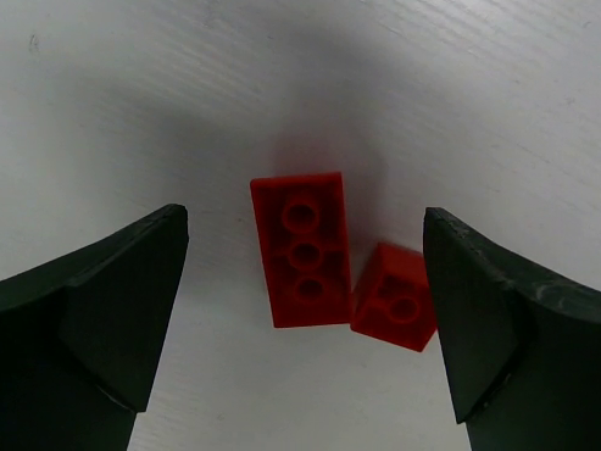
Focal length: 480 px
Which way would a fan aimed from the long brick seen at (300, 249) at the small brick seen at (394, 298) push the air, left or right as seen by the camera?
A. left
B. right
B
If a robot asked for the item further left, in the camera's view, chose wrongly, which did it take, the long brick seen at (300, 249) or the small brick seen at (394, 298)?
A. the small brick
B. the long brick
A
